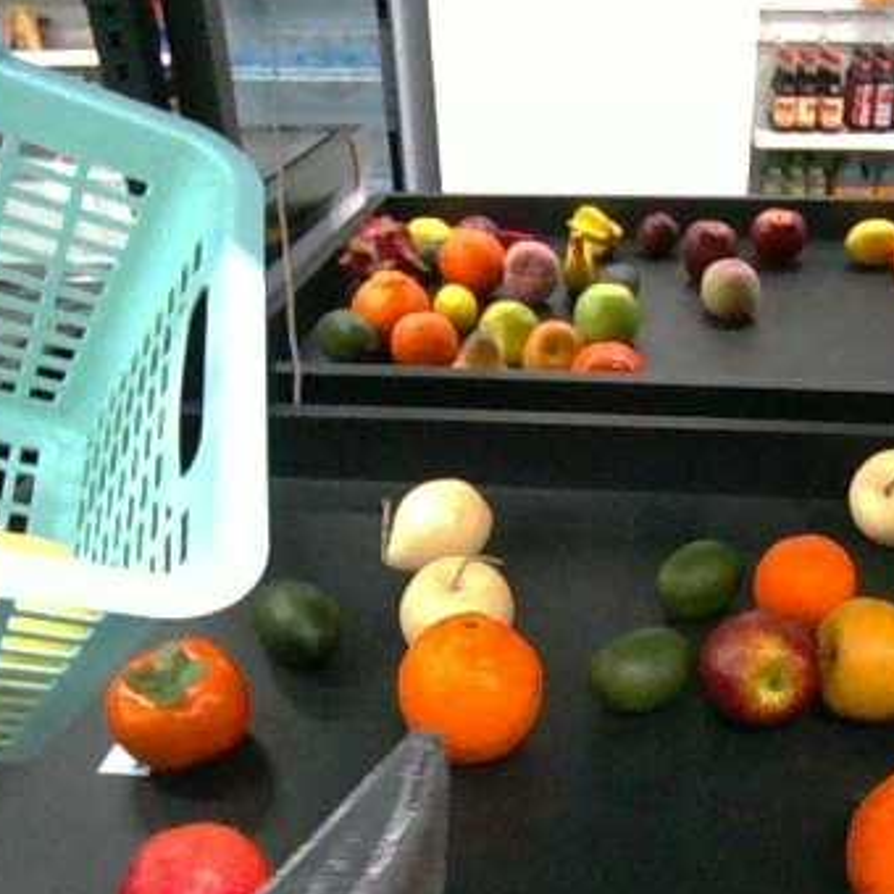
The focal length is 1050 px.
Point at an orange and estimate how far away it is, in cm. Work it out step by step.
Position in the image: (471, 679)
Opposite edges: (416, 637), (527, 734)
Apparent size = √((527 - 416)² + (734 - 637)²) = 147 px
Actual size ≈ 9.7 cm
Depth = focal length · actual size / apparent size = 1050 · 9.7 / 147 = 69.3 cm
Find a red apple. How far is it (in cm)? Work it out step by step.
Position in the image: (758, 661)
Opposite edges: (700, 667), (819, 667)
Apparent size = 819 - 700 = 119 px
Actual size ≈ 8.1 cm
Depth = focal length · actual size / apparent size = 1050 · 8.1 / 119 = 71.5 cm
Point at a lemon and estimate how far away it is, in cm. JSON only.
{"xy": [874, 235], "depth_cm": 158.7}
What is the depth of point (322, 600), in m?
0.794
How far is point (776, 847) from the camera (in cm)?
64.5
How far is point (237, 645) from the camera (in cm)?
81.5
